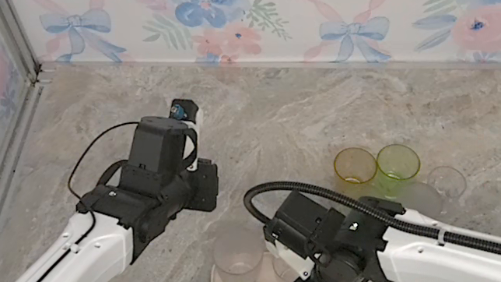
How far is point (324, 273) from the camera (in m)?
0.694
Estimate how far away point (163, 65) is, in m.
1.255
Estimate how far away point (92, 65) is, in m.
1.254
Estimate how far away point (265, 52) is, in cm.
126.0
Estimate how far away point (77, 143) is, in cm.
111.8
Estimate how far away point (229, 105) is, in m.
1.186
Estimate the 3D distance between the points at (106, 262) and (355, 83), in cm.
77.9
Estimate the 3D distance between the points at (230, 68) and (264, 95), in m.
0.106
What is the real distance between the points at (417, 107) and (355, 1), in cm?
24.8
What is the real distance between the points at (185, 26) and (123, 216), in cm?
68.8
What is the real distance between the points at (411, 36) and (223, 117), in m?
0.437
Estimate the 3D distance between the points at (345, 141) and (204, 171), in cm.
41.5
